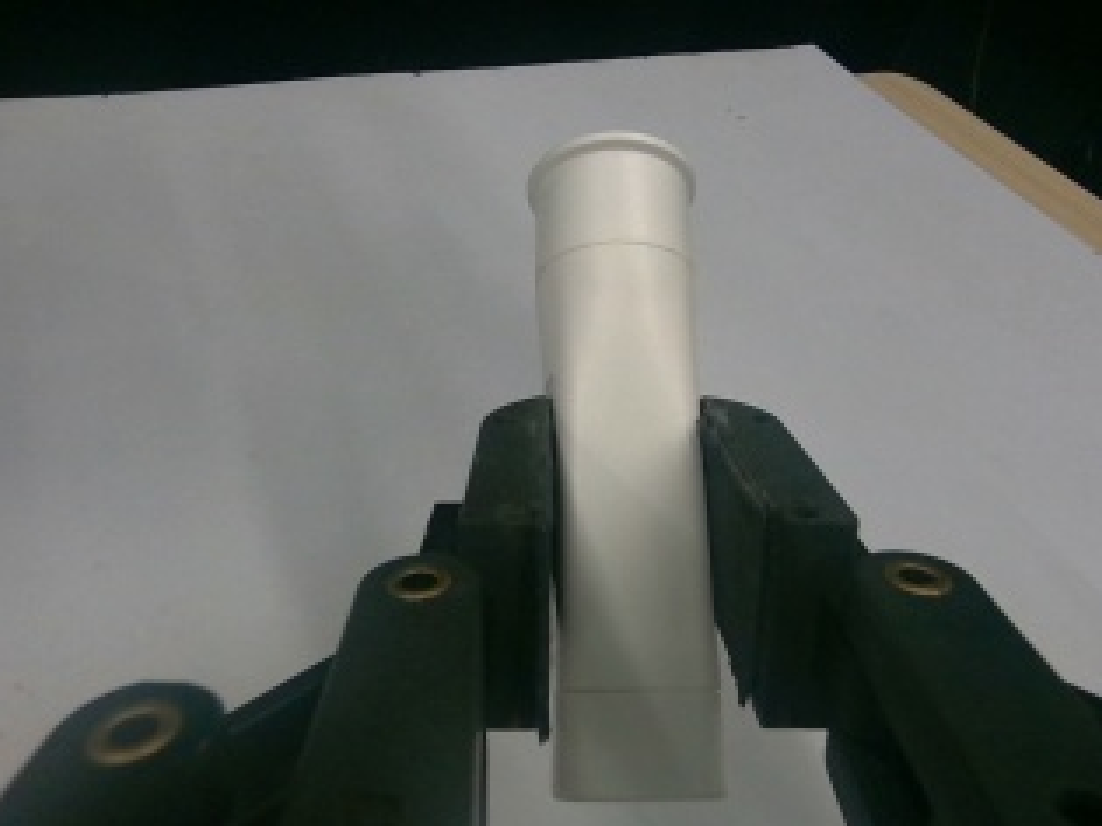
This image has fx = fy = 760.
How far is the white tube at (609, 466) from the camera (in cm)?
8.1
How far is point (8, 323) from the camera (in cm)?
21.4
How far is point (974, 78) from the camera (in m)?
1.256
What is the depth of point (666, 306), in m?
0.088
